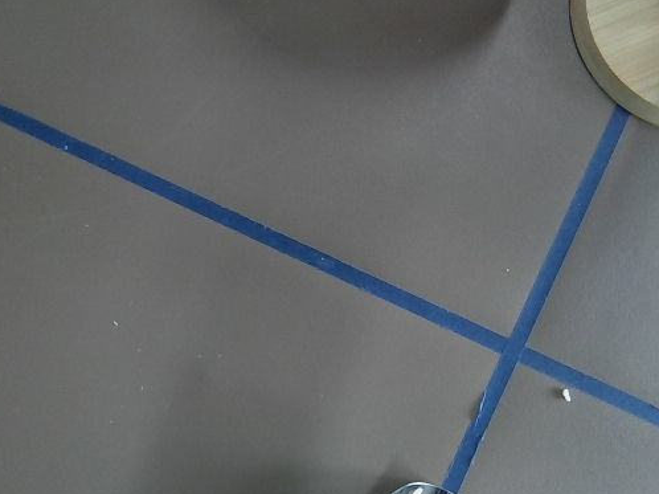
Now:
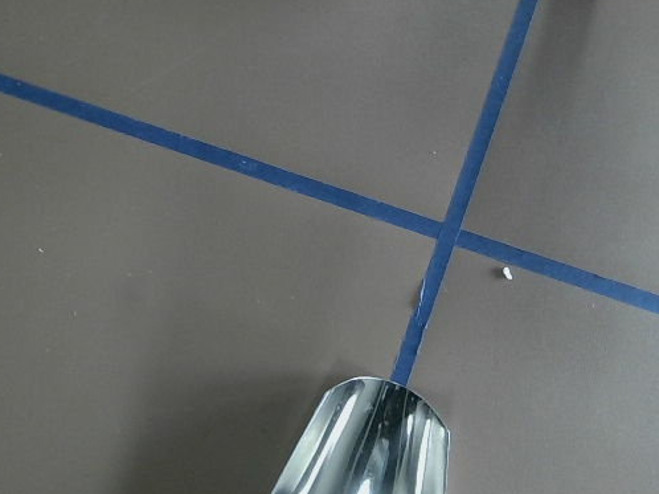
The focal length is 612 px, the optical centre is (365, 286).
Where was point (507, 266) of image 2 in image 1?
[567, 388]
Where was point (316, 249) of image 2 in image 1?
[384, 351]
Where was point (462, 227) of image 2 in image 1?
[527, 344]
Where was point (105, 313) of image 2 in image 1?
[172, 391]
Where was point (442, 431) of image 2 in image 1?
out of view
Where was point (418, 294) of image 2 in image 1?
[478, 406]
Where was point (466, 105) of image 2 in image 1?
[542, 226]
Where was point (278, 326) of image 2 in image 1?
[339, 422]
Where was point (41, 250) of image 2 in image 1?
[116, 324]
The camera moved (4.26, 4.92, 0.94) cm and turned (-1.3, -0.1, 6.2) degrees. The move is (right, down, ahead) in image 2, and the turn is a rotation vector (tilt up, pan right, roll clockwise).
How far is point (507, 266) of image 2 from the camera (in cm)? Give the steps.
In image 1: (567, 388)
Lens distortion: small
Without the rotation = (567, 388) rotated by (1.3, 0.1, -6.2) degrees = (577, 351)
Parallax in y = 351 - 266 = 85 px
Pixels from centre = 351 - 286 = 65 px
Depth = (focal length × move down - pixels from centre × move ahead) / parallax = (612 × 4.92 - 65 × 0.94) / 85 = (3011.04 - 61.1) / 85 = 2949.94 / 85 = 34.7 cm
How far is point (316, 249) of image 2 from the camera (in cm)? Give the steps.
In image 1: (384, 351)
Lens distortion: small
Without the rotation = (384, 351) rotated by (1.3, 0.1, -6.2) degrees = (391, 335)
Parallax in y = 335 - 249 = 86 px
Pixels from centre = 335 - 286 = 49 px
Depth = (focal length × move down - pixels from centre × move ahead) / parallax = (612 × 4.92 - 49 × 0.94) / 86 = (3011.04 - 46.06) / 86 = 2964.98 / 86 = 34.5 cm
